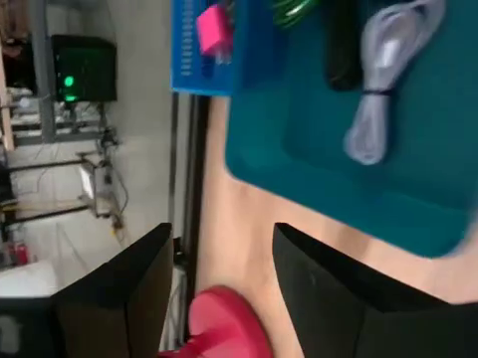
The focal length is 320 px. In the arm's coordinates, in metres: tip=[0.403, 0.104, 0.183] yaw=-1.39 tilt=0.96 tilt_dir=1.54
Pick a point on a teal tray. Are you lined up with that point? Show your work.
Teal tray: at (432, 189)
Going straight down, the gripper lands at: (436, 180)
Error right in the picture ≈ -0.001 m
Error up in the picture ≈ -0.006 m
Picture right, in the arm's axes = (cos(yaw), sin(yaw)) = (cos(-1.39), sin(-1.39)) = (0.180, -0.984)
Picture up, in the arm's axes = (-sin(yaw), cos(yaw)) = (0.984, 0.180)
Move = error right · picture right + error up · picture up = -0.001 · (0.180, -0.984) + (-0.006) · (0.984, 0.180) = (-0.006, 0.000) m
Target = tip + move = (0.403, 0.104) + (-0.006, 0.000) = (0.397, 0.104) m
Length of the move = √((-0.006)² + 0.000²) = 0.006 m
Lined up (within 0.02 m)? 0.006 < 0.02, so yes
